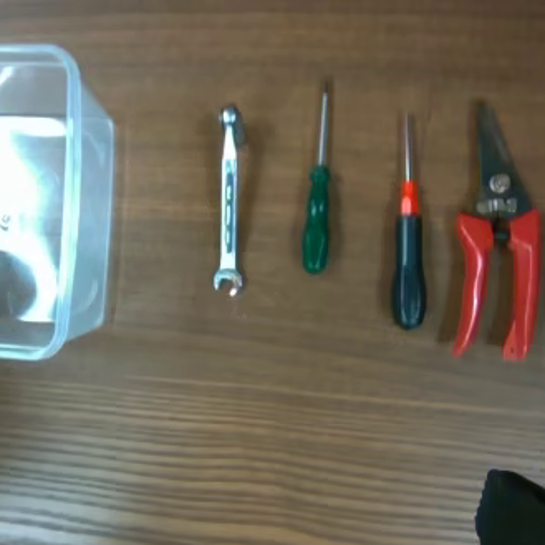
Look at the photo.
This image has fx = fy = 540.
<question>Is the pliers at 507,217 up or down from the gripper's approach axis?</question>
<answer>Down.</answer>
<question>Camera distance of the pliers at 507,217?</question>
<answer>351 mm.</answer>
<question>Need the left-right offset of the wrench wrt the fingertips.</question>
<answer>6 mm to the right.</answer>
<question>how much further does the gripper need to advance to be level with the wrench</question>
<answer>287 mm.</answer>
